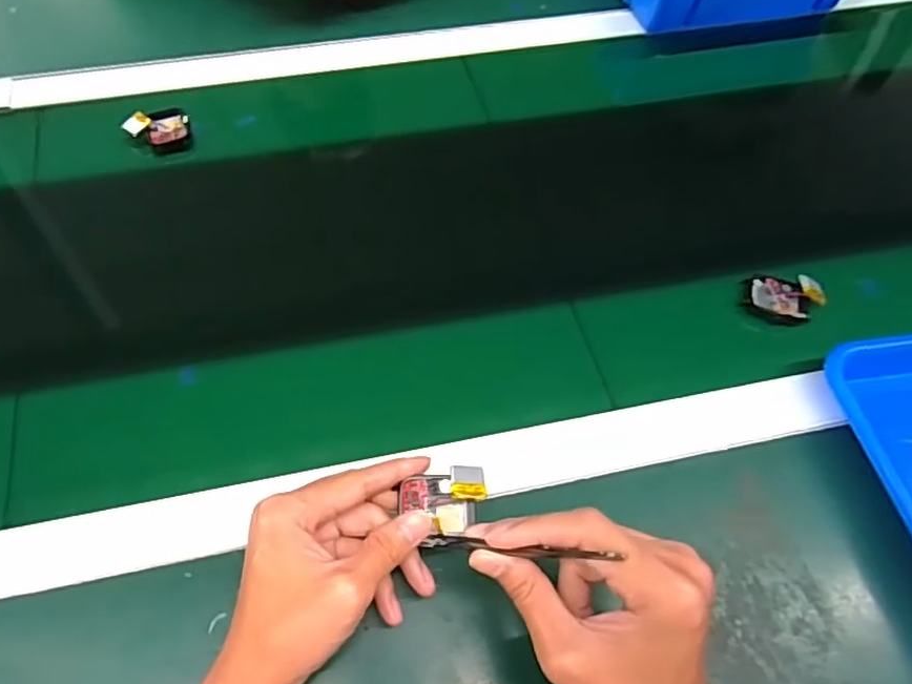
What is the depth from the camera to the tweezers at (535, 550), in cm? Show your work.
Edges: (424, 539), (622, 560)
Real span parallel to the image plane: about 9.9 cm
Apparent span = sqrt((622 - 424)^2 + (560 - 539)^2) = 199 px
Focal length: about 630 px
Depth = focal length * real span / apparent span = 630 * 9.9 / 199 = 31.3 cm
